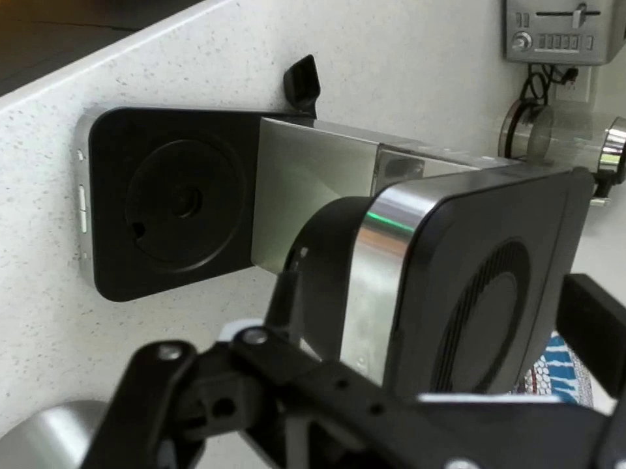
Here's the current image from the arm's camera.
What's the depth to the spot at pixel [546, 288]?

roughly 33.7cm

Looking from the camera, how much further away is the spot at pixel [79, 370] than the lid seen at [491, 300]?

roughly 20.8cm

Depth ordering question: the spot at pixel [313, 249] in front of the spot at pixel [51, 238] relative to the camera? Return a boolean.

true

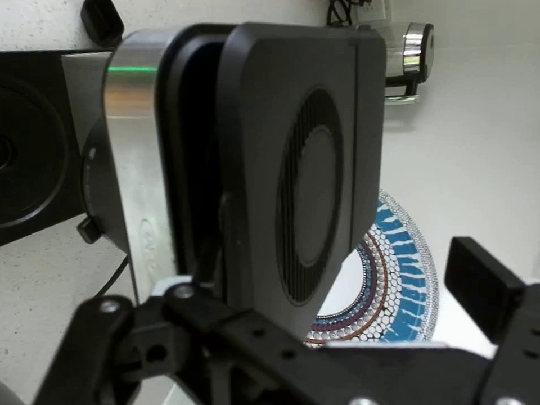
What's the depth to the lid seen at [259, 141]?

roughly 16.3cm

Looking from the camera, how much further away is the spot at pixel [392, 197] than the spot at pixel [296, 127]?

roughly 60.0cm

Depth ordering question: the spot at pixel [46, 22] in front of the spot at pixel [310, 388] relative to the camera? Return a boolean.

false

